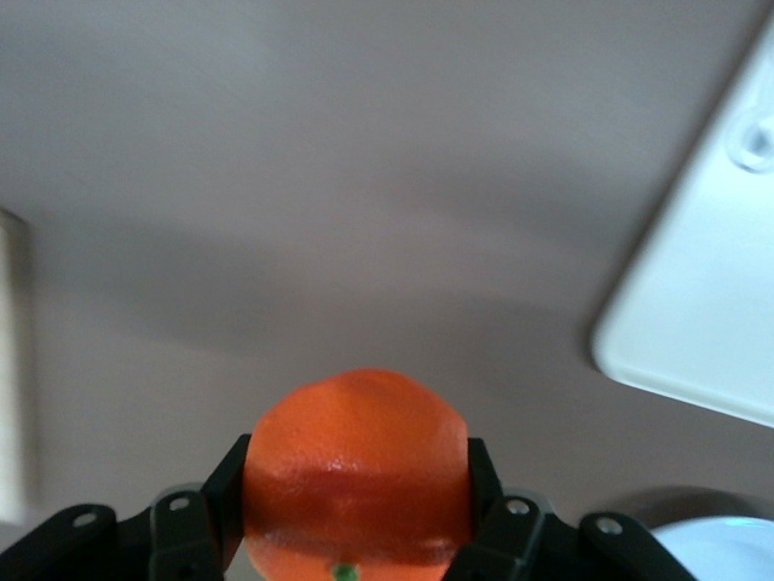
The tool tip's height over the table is 15.6cm.
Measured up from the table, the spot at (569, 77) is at 0.0cm.
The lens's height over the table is 28.5cm.
